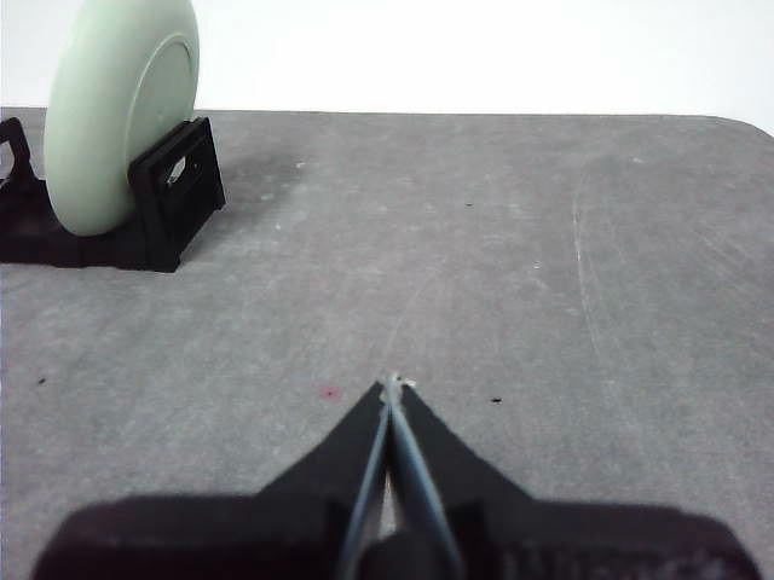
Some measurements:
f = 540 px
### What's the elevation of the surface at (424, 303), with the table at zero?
~0.0 centimeters

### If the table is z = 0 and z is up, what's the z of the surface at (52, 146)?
~10.4 centimeters

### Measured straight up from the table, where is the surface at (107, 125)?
~10.9 centimeters

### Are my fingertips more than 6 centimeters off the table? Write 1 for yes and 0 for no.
1

